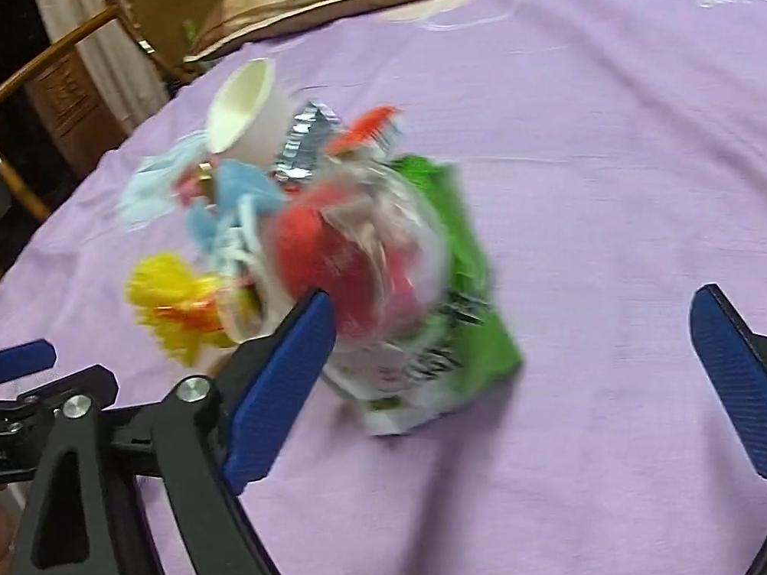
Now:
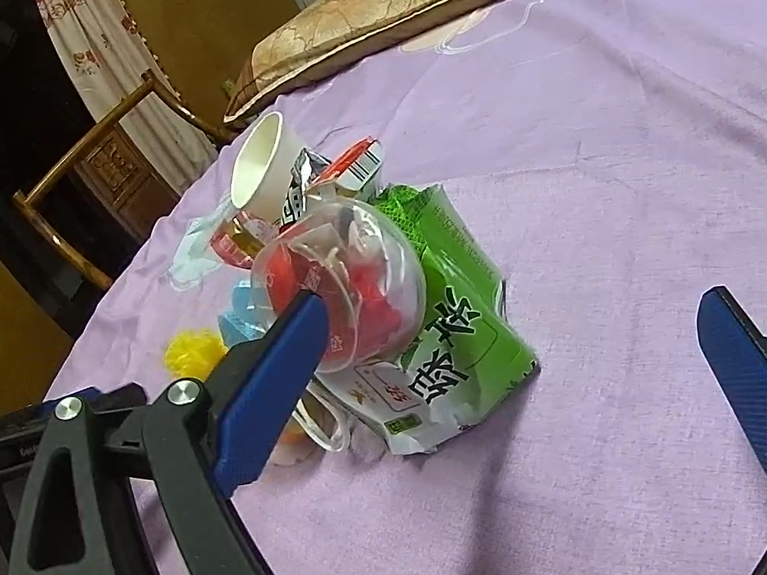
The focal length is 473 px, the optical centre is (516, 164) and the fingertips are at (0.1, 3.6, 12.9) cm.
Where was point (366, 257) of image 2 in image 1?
[401, 238]
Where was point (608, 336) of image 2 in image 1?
[599, 330]
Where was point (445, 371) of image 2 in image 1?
[441, 357]
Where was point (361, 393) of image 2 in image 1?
[350, 370]
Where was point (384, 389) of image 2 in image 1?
[376, 369]
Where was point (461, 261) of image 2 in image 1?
[466, 245]
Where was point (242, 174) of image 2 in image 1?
[220, 119]
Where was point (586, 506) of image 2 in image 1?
[579, 494]
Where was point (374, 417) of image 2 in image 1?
[358, 395]
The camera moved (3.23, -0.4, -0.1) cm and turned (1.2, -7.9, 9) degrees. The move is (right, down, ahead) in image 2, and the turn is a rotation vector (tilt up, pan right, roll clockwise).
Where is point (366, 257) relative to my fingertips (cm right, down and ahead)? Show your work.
Same point in image 1: (401, 238)
Lens distortion: small
Corrected for the turn = (401, 238) rotated by (-1.2, 7.9, -9) degrees = (481, 258)
Shift in x = 481 - 366 = 115 px
Pixels from centre = 481 - 516 = -35 px
Depth = (focal length · move right - pixels from centre · move ahead) / shift = (473 · 3.23 - (-35) · (-0.1)) / 115 = (1527.79 - 3.5) / 115 = 1524.29 / 115 = 13.3 cm
Right of the camera ≈ -4.4 cm
Down from the camera ≈ 2.8 cm
Offset = (right, down, depth) - fingertips = (-4.4, 2.8, 13.3) - (0.1, 3.6, 12.9) = (-4.5, -0.8, 0.4) cm
Between the fingers? maybe
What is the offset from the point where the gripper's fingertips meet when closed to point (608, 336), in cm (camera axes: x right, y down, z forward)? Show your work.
Same point in image 1: (599, 330)
Lens distortion: small
Corrected for the turn = (599, 330) rotated by (-1.2, 7.9, -9) degrees = (696, 327)
Shift in x = 696 - 608 = 88 px
Pixels from centre = 696 - 516 = 180 px
Depth = (focal length · move right - pixels from centre · move ahead) / shift = (473 · 3.23 - 180 · (-0.1)) / 88 = (1527.79 - (-18)) / 88 = 1545.79 / 88 = 17.6 cm
Right of the camera ≈ 3.6 cm
Down from the camera ≈ 6.8 cm
Offset = (right, down, depth) - fingertips = (3.6, 6.8, 17.6) - (0.1, 3.6, 12.9) = (3.5, 3.2, 4.7) cm
Between the fingers? no
